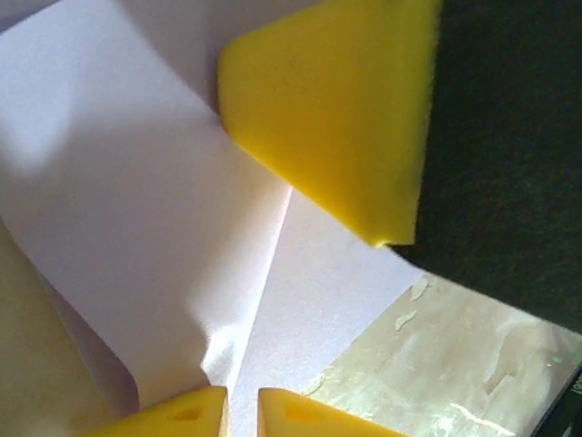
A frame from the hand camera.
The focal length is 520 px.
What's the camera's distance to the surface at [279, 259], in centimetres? about 10.7 cm
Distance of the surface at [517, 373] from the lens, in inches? about 9.4 in
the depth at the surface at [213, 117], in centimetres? about 8.7 cm
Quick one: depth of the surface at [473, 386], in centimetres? about 20.2 cm
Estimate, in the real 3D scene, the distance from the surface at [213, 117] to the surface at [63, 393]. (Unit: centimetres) about 5.0 cm
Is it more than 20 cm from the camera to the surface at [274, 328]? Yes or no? no
